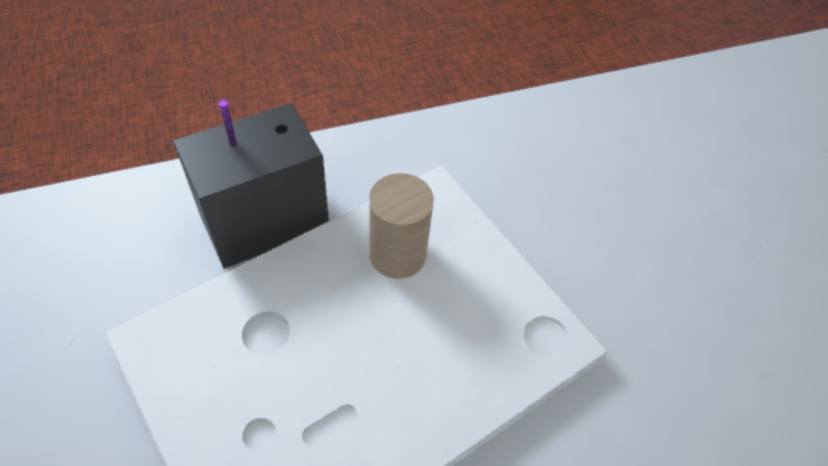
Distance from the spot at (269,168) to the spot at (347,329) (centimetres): 10
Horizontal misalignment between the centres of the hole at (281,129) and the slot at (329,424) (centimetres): 15
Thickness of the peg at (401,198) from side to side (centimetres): 3
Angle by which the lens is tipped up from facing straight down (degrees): 35
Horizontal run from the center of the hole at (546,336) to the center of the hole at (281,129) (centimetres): 18
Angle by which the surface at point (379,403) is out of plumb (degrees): 90
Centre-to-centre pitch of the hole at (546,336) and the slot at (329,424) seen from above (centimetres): 13
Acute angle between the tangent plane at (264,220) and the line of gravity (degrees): 0
